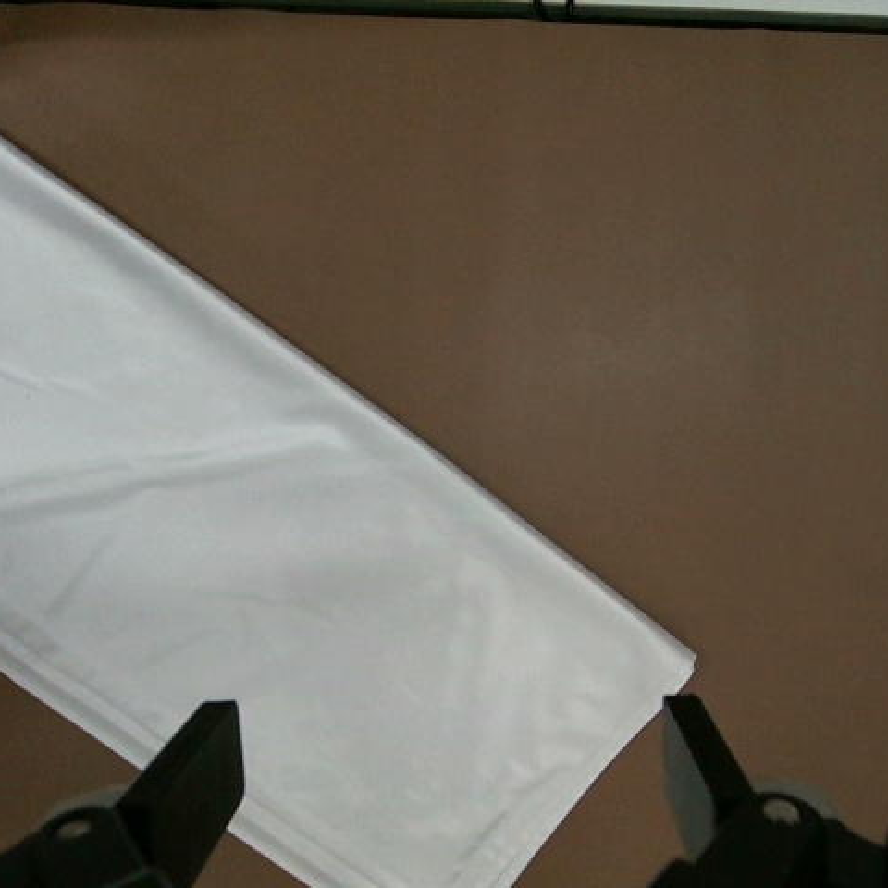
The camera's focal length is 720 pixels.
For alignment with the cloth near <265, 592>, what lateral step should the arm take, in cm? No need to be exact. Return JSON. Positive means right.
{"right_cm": -15}
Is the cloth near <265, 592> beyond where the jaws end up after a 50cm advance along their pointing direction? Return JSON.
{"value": false}
